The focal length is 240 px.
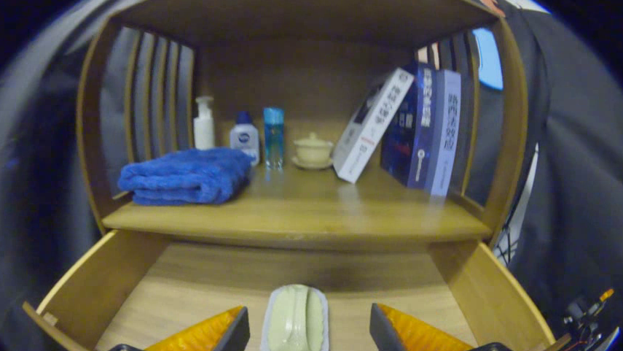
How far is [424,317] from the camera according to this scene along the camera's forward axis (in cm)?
23.4

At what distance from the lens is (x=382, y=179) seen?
449mm

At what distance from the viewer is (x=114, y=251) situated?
0.229m

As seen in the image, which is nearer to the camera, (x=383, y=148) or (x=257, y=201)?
(x=257, y=201)

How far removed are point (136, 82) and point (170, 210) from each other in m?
0.271

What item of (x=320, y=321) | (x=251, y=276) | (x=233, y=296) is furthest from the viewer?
(x=251, y=276)

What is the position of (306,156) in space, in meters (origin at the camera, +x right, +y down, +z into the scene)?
(-0.010, -0.043, 0.465)

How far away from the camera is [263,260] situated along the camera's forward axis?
0.355 metres

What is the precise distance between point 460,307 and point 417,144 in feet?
0.996

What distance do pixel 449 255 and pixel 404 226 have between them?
138 mm

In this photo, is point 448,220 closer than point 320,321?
No

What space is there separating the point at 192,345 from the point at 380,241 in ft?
0.696

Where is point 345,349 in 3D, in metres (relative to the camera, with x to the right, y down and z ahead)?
(0.039, 0.213, 0.192)

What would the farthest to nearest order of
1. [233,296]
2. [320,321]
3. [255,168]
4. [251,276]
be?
1. [255,168]
2. [251,276]
3. [233,296]
4. [320,321]

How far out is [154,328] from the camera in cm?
18.4

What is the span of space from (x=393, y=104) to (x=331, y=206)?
0.230 meters

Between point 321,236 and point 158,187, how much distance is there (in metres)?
0.224

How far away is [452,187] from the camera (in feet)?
1.164

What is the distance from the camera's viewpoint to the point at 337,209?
29.8 cm

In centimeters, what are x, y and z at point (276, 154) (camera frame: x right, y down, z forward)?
(-7.2, -5.2, 49.2)

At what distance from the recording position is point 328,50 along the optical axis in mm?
510

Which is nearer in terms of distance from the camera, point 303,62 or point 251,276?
point 251,276

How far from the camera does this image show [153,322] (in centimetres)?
19.3
